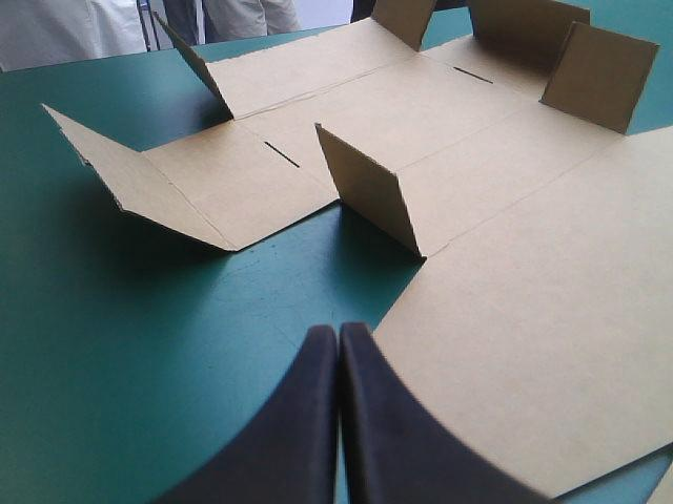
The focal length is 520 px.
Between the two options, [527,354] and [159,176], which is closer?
[527,354]

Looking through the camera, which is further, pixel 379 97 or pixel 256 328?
pixel 379 97

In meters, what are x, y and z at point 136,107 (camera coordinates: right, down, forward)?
(-0.218, -0.132, 0.583)

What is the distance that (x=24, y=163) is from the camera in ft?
1.637

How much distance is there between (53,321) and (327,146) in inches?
8.81

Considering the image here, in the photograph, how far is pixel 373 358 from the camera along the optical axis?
98 mm

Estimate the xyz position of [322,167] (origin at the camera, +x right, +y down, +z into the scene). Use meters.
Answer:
(-0.009, -0.055, 0.483)

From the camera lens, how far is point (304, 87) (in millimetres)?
613

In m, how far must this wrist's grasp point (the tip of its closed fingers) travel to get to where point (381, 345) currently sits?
0.212

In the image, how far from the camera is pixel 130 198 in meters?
0.342

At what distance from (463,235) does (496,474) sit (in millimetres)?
351

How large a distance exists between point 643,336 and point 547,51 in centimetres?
41.9

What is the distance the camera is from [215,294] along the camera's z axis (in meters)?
0.363

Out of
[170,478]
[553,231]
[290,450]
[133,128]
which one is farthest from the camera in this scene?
[133,128]

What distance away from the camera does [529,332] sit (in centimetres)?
33.1

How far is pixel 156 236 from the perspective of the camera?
0.412m

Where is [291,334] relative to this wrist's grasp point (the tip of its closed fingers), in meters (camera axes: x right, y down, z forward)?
(-0.028, 0.038, 0.214)

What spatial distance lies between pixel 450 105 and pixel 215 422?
0.416 m

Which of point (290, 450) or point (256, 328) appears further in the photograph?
point (256, 328)

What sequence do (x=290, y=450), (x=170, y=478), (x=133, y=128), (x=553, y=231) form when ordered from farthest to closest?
1. (x=133, y=128)
2. (x=553, y=231)
3. (x=170, y=478)
4. (x=290, y=450)

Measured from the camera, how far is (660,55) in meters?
0.651

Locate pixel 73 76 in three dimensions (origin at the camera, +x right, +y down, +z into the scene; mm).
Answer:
(-321, -187, 651)

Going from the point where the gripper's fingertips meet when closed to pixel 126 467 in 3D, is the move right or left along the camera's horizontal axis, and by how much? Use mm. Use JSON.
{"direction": "left", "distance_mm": 108}

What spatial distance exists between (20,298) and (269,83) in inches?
14.50

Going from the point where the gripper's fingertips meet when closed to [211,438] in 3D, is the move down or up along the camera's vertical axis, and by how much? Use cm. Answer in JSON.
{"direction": "down", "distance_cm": 8.3}

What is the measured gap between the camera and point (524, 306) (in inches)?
13.68

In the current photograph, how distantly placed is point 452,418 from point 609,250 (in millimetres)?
191
